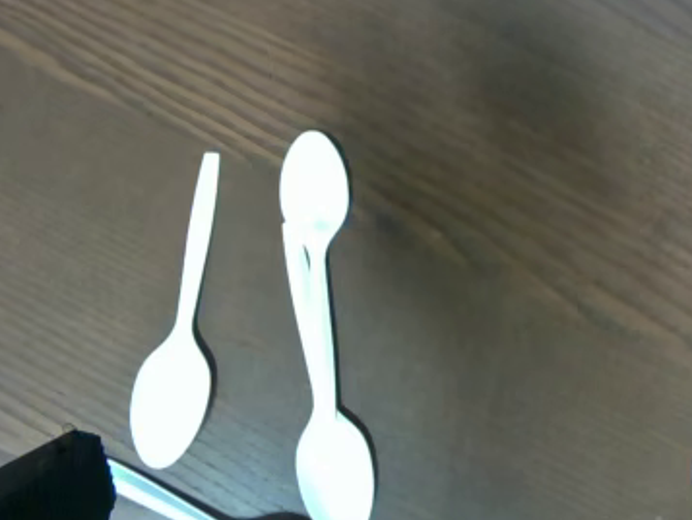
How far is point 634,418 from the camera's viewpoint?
0.335m

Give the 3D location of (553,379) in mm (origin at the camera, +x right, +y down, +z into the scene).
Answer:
(114, 66, 339)

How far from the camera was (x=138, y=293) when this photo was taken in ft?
1.146

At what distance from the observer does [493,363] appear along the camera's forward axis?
34.1 centimetres

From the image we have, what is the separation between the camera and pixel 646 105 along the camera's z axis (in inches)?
14.71

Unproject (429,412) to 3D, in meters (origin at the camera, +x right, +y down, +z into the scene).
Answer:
(0.045, 0.081, 0.336)

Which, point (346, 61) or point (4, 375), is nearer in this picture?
point (4, 375)

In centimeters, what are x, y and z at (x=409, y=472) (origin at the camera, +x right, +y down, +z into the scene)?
(3.4, 11.1, 33.0)

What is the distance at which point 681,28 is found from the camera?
0.385m

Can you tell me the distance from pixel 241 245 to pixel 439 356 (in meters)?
0.125

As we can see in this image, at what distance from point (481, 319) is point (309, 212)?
0.370 feet

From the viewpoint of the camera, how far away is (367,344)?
344 mm

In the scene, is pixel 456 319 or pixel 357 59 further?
pixel 357 59

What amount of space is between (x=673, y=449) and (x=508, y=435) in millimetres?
92

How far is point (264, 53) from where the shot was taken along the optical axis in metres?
0.380

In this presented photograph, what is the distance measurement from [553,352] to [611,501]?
83 mm

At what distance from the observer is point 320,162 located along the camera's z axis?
1.168ft

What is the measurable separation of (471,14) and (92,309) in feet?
0.927

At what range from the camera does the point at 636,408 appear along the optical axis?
0.336 meters

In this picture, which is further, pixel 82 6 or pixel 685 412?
pixel 82 6

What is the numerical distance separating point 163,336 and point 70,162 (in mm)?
114
